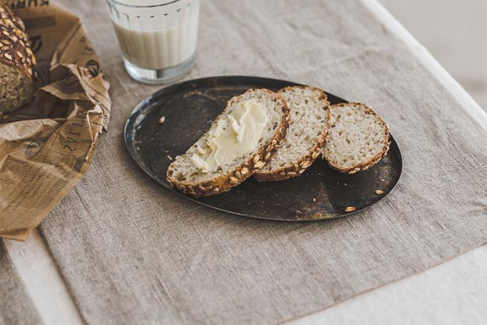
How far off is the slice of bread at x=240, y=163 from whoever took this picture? Its depth is about 92.5 cm.
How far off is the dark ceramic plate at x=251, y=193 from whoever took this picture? Its depth is about 93.0 cm.
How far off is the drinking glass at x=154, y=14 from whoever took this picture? Its depth is about 101.6 cm.
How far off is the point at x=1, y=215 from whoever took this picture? Its depth is about 90.0 cm.
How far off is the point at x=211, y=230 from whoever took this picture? Its depth is about 90.5 cm.
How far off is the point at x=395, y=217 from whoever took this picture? Its depth is about 91.2 cm.
